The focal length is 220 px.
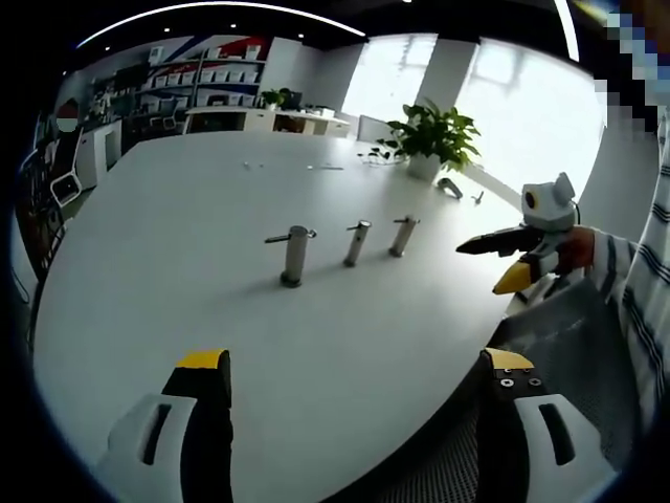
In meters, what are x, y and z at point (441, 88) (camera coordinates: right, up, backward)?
(1.150, 2.129, -2.040)

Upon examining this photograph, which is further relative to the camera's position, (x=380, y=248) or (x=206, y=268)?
(x=380, y=248)

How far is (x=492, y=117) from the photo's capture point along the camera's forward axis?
5.745 feet

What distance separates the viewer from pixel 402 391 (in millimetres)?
169

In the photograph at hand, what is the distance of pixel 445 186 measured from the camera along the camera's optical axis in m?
0.849

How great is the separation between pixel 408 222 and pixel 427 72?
316.2 centimetres

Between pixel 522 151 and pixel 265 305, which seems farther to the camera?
pixel 522 151

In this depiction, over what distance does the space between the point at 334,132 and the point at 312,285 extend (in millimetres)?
3297

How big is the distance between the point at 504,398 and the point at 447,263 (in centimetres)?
33.6

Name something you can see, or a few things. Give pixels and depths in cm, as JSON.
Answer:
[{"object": "potted plant", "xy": [431, 137], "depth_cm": 75.8}]

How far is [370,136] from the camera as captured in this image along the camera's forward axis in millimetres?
1615

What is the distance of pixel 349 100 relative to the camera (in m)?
3.491

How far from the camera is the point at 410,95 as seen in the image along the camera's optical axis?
2550 millimetres

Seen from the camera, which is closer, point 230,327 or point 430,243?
point 230,327

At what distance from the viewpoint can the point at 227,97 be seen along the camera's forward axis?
3.310 meters

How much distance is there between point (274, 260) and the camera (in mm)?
257

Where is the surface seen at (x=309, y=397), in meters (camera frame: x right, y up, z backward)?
(-0.032, -0.111, -0.146)

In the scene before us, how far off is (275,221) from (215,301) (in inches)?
6.63
